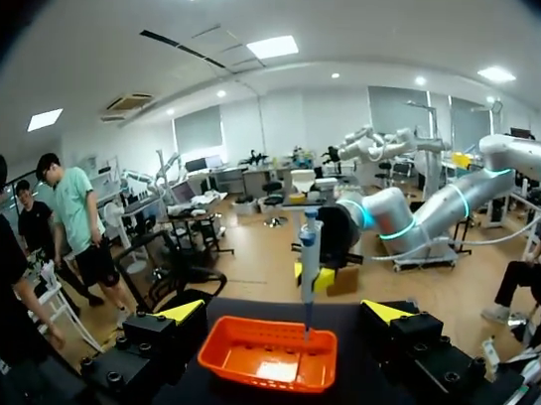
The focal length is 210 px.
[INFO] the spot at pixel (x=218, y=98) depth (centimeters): 438.1
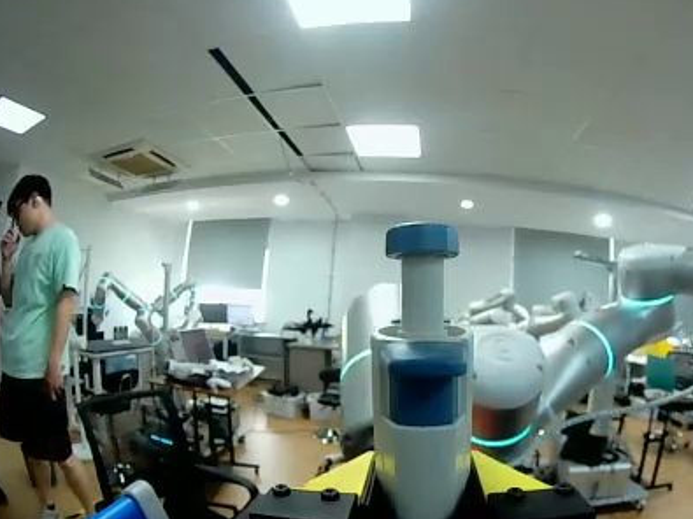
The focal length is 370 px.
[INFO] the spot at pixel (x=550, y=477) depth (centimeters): 174.6
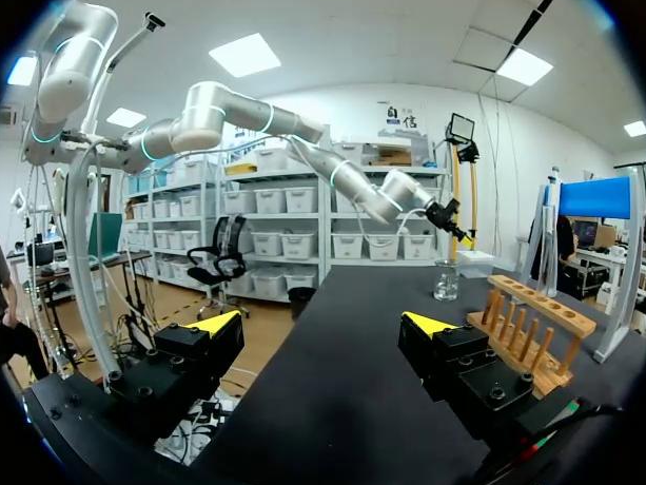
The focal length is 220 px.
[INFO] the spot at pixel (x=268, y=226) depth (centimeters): 249.6
